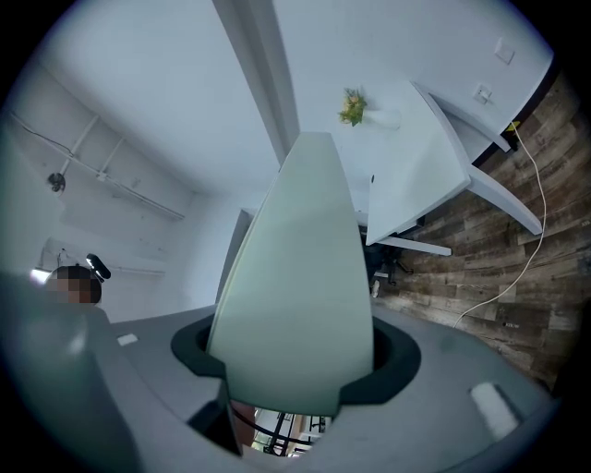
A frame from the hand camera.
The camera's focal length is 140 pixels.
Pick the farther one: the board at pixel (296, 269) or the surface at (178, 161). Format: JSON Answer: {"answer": "surface at (178, 161)"}
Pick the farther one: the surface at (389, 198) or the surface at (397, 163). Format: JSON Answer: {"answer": "surface at (389, 198)"}
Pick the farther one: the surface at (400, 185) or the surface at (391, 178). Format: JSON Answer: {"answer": "surface at (391, 178)"}
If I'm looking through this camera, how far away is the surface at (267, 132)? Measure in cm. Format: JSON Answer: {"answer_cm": 71.8}
